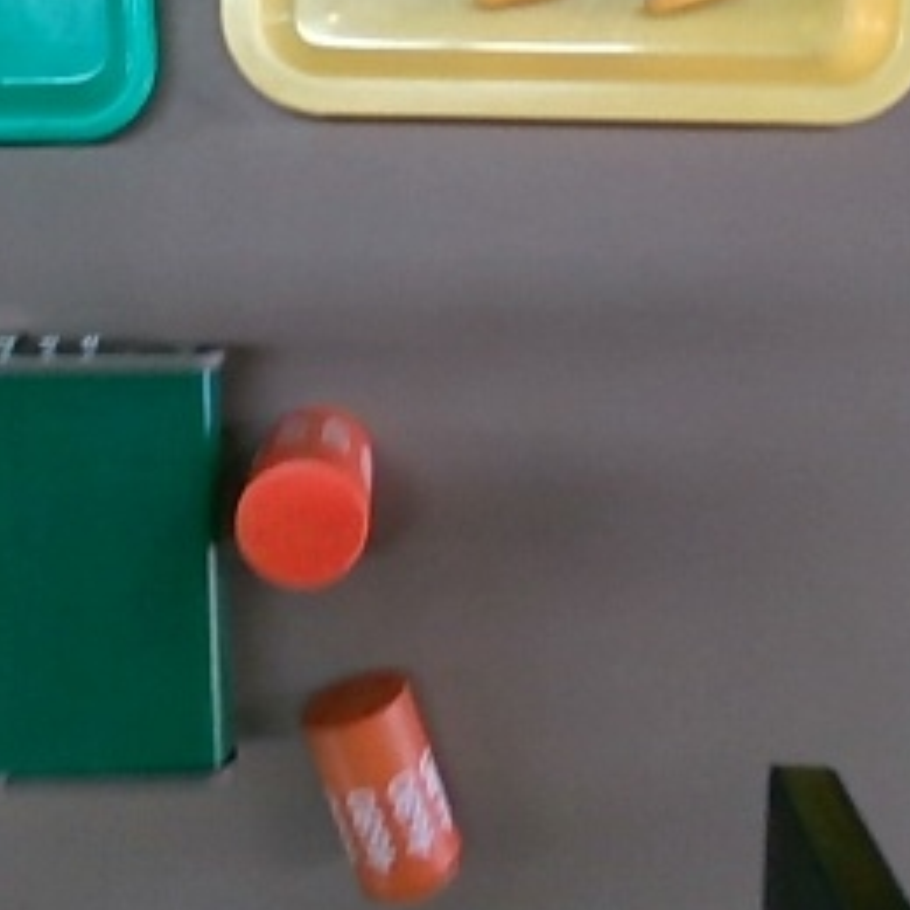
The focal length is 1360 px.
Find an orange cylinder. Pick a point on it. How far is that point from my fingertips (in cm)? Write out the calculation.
Where the fingertips would meet: pixel (381, 799), depth: about 16.4 cm
Orange cylinder: pixel (379, 782), depth: about 53.2 cm
Ahead = object depth - fingertip depth = 53.2 - 16.4 = 36.8 cm
Right of the fingertips: about -2.5 cm
Down from the fingertips: about 12.7 cm
Total distance = sqrt(ahead^2 + right^2 + down^2) = sqrt(36.8^2 + (-2.5)^2 + 12.7^2) = 39.0 cm
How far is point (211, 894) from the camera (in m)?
0.578
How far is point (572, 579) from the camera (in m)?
0.563
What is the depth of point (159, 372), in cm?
47.1
